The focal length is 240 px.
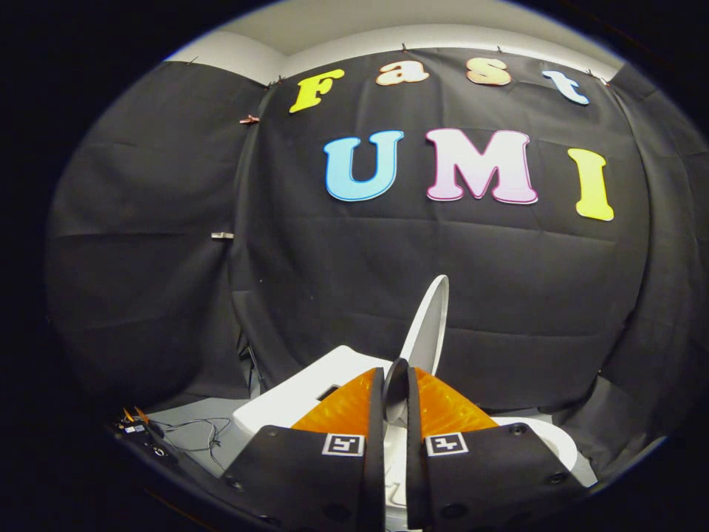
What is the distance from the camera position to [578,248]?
1.649ft

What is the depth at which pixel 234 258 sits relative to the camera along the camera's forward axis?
1.124m

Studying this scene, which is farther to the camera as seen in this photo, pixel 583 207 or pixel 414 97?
pixel 414 97

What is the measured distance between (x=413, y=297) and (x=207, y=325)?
3.278 ft

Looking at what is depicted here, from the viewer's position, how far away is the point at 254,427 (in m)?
0.254

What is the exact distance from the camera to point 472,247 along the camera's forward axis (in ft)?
2.188

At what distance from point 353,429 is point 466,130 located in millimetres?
945

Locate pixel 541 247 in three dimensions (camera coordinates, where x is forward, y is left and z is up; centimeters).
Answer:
(56.4, -54.9, 7.0)

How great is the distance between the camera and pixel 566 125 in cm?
48.0

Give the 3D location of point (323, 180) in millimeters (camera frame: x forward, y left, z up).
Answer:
(914, 137, 389)

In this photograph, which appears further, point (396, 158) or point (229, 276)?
point (229, 276)

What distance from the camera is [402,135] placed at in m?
0.771

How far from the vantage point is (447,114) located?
69.6 centimetres

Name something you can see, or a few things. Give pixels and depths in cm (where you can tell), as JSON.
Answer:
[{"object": "grey floor", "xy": [192, 414]}, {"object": "toilet lid", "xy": [427, 325]}, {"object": "white toilet tank", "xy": [302, 391], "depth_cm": 36.3}]

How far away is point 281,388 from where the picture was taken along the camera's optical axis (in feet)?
1.174

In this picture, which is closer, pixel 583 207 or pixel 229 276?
pixel 583 207

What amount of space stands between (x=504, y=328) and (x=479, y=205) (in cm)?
45.5

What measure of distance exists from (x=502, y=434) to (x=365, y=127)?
42.01 inches
